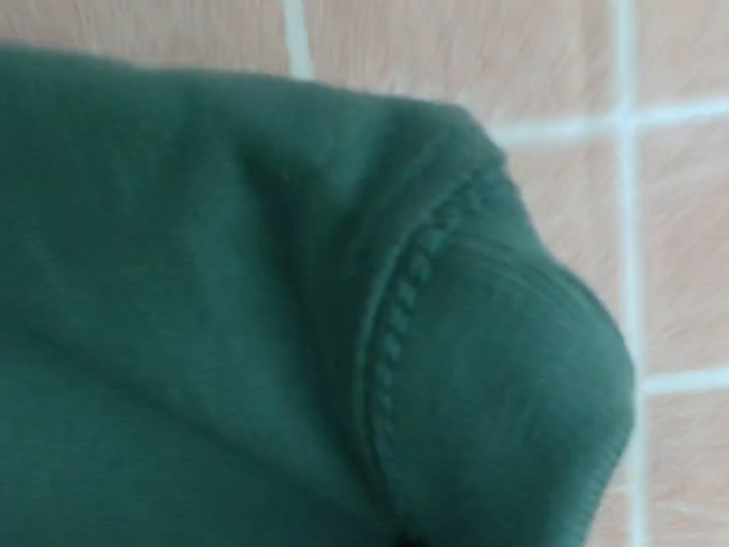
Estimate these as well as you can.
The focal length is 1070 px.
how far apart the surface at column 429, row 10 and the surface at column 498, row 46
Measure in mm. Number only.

11

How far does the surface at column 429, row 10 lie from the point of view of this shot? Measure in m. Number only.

0.151

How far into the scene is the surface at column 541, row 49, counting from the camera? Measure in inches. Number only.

5.9

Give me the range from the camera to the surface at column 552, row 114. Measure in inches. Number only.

6.0

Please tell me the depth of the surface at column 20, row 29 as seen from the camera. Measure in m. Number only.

0.158

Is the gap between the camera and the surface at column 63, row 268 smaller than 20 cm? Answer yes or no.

Yes

